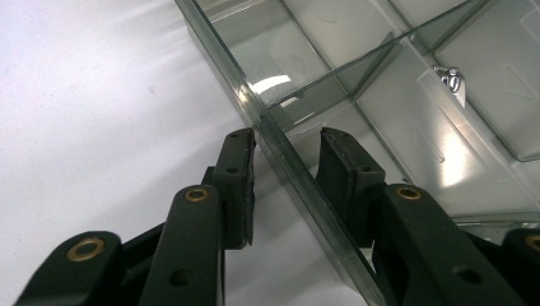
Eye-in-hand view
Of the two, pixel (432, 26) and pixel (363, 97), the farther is pixel (363, 97).
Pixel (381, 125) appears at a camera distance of 11.5 cm.
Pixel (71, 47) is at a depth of 11.8 cm.
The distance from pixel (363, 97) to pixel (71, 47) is 12.7 cm.
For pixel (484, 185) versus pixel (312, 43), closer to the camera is pixel (484, 185).
